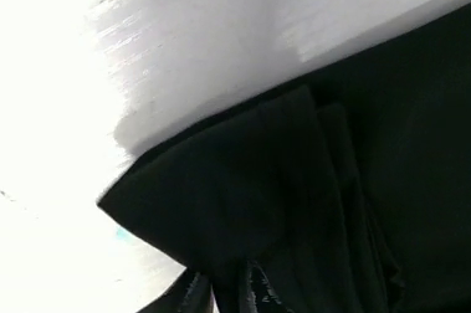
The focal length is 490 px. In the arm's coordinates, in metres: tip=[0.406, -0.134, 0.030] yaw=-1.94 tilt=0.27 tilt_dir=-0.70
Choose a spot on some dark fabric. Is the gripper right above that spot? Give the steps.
Dark fabric: pixel (434, 194)
Going straight down, the gripper lands at: (224, 245)
Gap right in the picture ≈ 0.069 m
Gap up in the picture ≈ 0.013 m
Picture right, in the arm's axes = (cos(yaw), sin(yaw)) = (cos(-1.94), sin(-1.94)) = (-0.361, -0.933)
Picture up, in the arm's axes = (-sin(yaw), cos(yaw)) = (0.933, -0.361)
Move = gap right × picture right + gap up × picture up = 0.069 × (-0.361, -0.933) + 0.013 × (0.933, -0.361) = (-0.013, -0.069) m
New position = tip + move = (0.406, -0.134) + (-0.013, -0.069) = (0.393, -0.203) m
Length of the move = √((-0.013)² + (-0.069)²) = 0.070 m
Lined up (within 0.02 m)? 0.070 ≥ 0.02, so no
